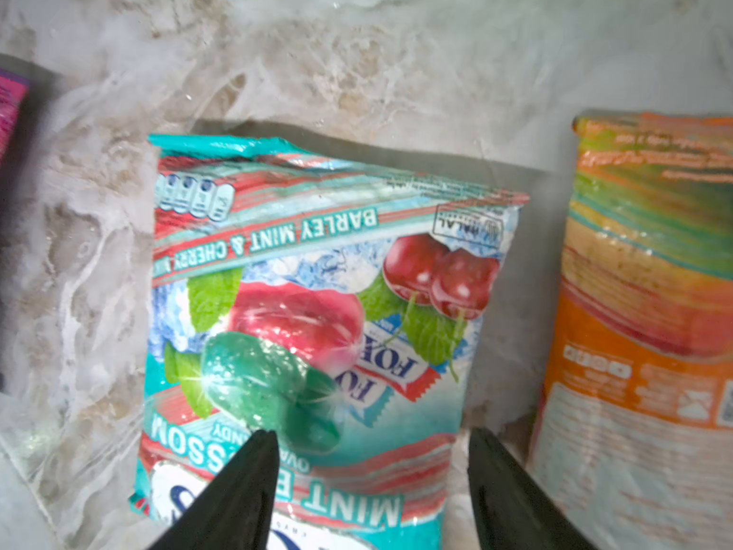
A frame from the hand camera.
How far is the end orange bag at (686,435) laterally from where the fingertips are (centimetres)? right 8.3 cm
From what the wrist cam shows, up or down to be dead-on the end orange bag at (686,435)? up
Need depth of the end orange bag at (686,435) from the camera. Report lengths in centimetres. 8.5 cm
